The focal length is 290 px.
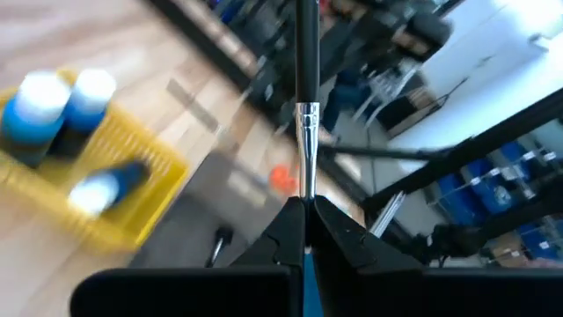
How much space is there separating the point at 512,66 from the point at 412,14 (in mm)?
4265

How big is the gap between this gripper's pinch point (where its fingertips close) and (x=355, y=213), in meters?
0.61

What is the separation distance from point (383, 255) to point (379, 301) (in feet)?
0.05

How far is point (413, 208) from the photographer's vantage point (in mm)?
3450

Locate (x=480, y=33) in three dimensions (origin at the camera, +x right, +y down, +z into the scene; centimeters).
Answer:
(249.5, -160.9, 355.7)

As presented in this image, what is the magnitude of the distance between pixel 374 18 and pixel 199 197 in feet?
0.94

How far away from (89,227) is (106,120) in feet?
0.40

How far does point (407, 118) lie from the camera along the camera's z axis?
4.09 m

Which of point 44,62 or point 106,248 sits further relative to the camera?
point 44,62

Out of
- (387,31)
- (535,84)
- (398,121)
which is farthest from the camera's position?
(398,121)

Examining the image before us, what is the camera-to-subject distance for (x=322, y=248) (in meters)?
0.08

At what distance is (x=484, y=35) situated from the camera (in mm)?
3542

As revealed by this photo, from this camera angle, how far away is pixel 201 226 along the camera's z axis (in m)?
0.35

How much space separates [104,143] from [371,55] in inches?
11.57

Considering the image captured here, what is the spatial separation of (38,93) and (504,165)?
481.8 centimetres

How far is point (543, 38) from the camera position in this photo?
324.3 centimetres

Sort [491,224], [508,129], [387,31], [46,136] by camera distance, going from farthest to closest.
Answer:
[491,224]
[508,129]
[387,31]
[46,136]

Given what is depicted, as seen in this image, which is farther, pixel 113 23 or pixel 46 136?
pixel 113 23

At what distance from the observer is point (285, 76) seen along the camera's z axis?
23.34 inches

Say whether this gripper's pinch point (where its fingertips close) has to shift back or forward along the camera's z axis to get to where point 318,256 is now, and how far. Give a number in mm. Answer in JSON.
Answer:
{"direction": "back", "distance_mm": 22}

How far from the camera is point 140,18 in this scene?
19.77 inches

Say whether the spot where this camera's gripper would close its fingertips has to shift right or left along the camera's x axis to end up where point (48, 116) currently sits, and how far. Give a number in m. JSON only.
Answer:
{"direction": "left", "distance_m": 0.179}

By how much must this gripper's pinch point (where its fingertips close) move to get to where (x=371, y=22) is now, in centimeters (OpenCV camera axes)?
(6.6, -13.9, 13.4)

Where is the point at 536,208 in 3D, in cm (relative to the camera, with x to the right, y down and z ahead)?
(56.6, 10.5, 63.0)

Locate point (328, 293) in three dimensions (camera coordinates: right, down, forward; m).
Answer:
(0.012, 0.036, 0.077)

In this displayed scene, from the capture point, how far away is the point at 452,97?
3757mm

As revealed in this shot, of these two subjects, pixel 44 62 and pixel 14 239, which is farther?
pixel 44 62
